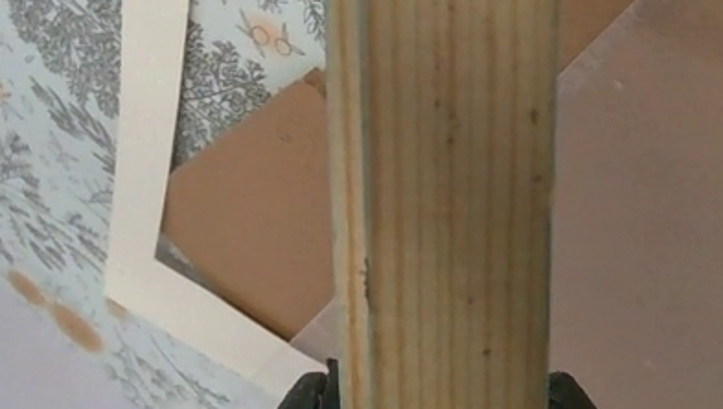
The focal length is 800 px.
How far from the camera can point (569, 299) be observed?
25.2 cm

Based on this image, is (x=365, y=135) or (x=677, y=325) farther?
(x=677, y=325)

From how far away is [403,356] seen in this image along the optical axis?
0.244 feet

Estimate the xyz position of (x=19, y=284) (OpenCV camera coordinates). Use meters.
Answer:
(-0.209, 0.048, 0.513)

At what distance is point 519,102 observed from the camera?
6.6 centimetres

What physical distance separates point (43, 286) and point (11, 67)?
7.09 inches

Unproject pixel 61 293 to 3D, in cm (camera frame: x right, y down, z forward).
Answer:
(-17.4, 5.1, 48.6)

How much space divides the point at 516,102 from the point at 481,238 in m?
0.012

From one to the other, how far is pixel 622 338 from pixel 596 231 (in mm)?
43

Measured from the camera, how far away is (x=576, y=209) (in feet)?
0.746

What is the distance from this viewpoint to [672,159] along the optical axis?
0.200 metres

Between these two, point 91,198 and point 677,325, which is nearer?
point 677,325

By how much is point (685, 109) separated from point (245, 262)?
204 millimetres

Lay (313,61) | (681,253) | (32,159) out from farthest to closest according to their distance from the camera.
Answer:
(32,159), (313,61), (681,253)

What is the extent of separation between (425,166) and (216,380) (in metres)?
0.400

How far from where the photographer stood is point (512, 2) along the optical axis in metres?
0.064

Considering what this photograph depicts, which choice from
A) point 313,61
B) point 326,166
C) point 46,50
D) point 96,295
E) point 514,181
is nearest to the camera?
point 514,181

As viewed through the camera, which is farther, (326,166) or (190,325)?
(190,325)

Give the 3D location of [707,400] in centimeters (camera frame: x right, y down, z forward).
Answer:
(10.9, 6.1, 24.7)

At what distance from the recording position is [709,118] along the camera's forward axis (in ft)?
0.614

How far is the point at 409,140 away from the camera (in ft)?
0.223

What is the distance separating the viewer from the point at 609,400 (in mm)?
272

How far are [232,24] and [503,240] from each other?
8.31 inches
